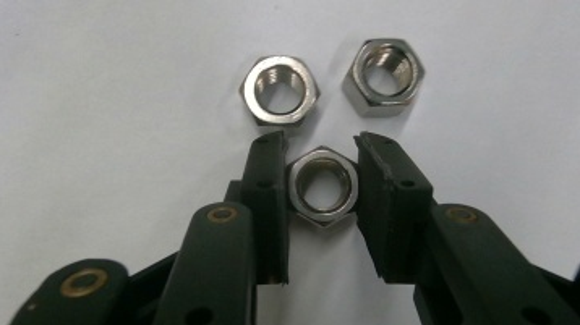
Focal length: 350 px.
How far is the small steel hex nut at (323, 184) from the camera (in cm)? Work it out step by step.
Physical size ≈ 2.1 cm
Edges: (323, 147), (323, 227)
Size in pixels = 227 − 147 = 80 px
Depth = focal length × physical size ÷ size in pixels = 350 × 2.1 ÷ 80 = 9.2 cm
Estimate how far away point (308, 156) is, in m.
0.095
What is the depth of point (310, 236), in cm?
11.0
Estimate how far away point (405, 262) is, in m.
0.085
